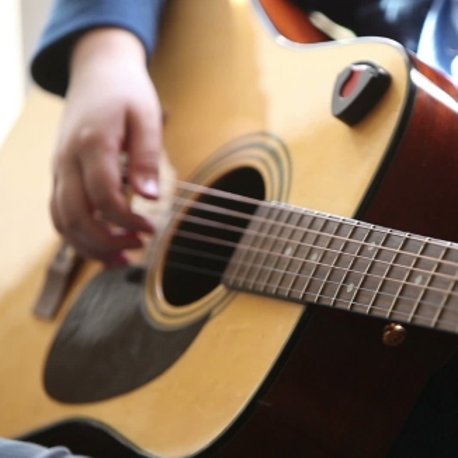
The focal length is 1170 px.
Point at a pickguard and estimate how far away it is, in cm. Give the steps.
Location: (111, 342)
Endpoints: (48, 392), (205, 318)
Apparent size = √((205 − 48)² + (392 − 318)²) = 174 px
Actual size ≈ 17.5 cm
Depth = focal length × actual size ÷ apparent size = 1170 × 17.5 ÷ 174 = 117.7 cm
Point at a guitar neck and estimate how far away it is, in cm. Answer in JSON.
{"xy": [417, 280], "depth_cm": 87.8}
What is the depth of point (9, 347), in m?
1.288
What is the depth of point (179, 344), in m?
1.075
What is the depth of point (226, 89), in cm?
123.9
